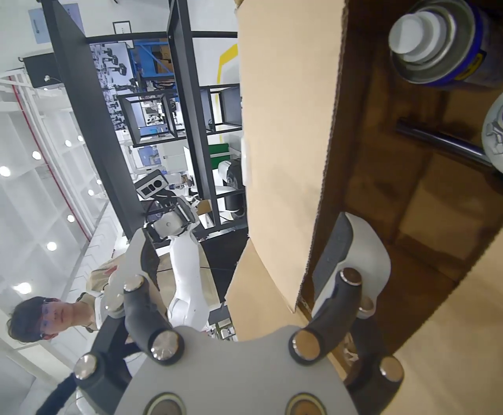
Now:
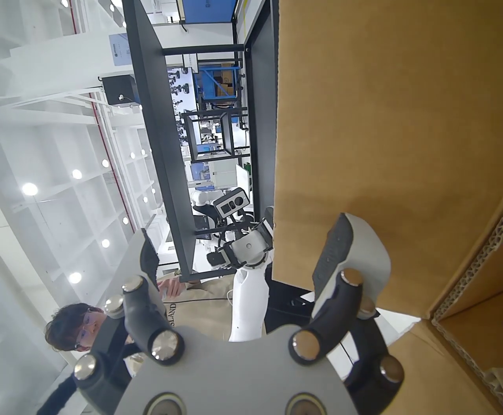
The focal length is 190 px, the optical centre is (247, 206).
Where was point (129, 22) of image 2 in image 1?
[51, 23]
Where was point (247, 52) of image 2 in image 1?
[171, 38]
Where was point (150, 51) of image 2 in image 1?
[73, 41]
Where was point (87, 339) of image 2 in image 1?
[50, 327]
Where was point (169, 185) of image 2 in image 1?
[107, 167]
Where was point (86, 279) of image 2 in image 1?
[37, 287]
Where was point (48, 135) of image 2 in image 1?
out of view
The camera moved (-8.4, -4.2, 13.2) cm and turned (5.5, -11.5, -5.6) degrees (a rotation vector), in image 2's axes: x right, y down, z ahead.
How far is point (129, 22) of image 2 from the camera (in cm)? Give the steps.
In image 1: (51, 23)
Lens distortion: too large to triangulate
Estimated depth ≈ 37.4 cm
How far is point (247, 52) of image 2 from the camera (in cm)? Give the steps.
In image 1: (171, 38)
Lens distortion: too large to triangulate
Estimated depth ≈ 64.7 cm
